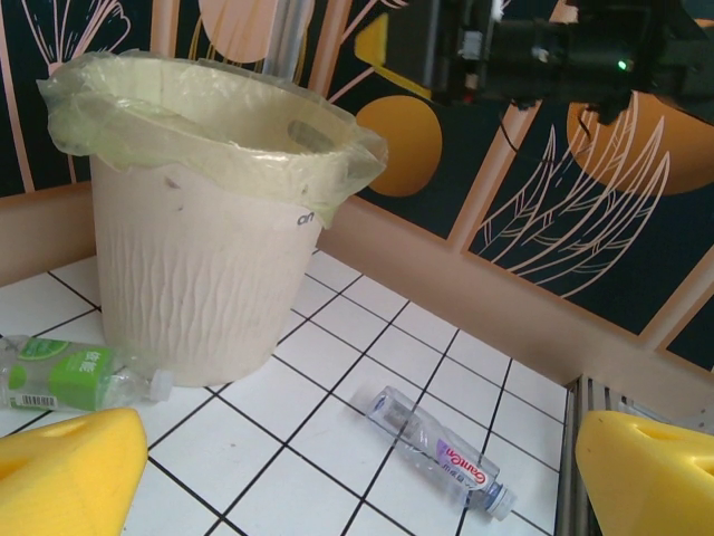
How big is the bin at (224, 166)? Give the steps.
Real size ≈ 26.6 cm
Edge pixels: (49, 121), (302, 275)
Size in the image = sqrt((302 - 49)^2 + (275 - 121)^2) = 296 px
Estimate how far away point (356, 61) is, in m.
0.762
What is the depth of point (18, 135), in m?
0.488
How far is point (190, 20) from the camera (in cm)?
61.4
